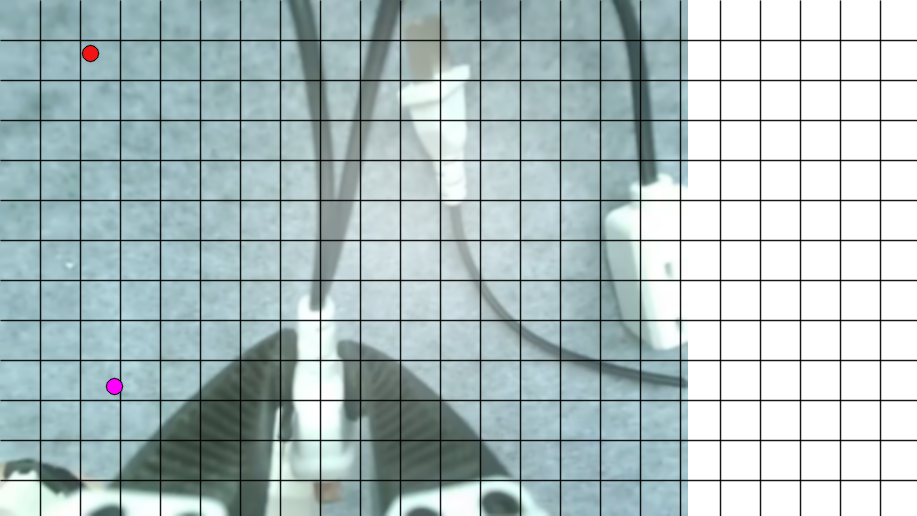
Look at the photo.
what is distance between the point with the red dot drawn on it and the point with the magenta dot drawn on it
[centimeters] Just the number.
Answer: 12.2
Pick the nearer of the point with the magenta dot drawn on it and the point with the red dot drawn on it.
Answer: point with the red dot drawn on it
